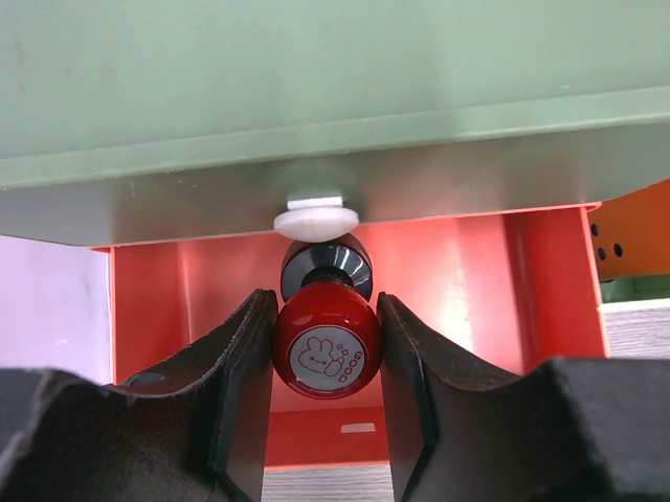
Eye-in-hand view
[INFO] estimated depth of the point at 226,428: 7.9 cm
[INFO] the point at 583,127 camera depth: 6.8 cm
[INFO] the point at 583,127–the point at 226,428 distance: 8.4 cm
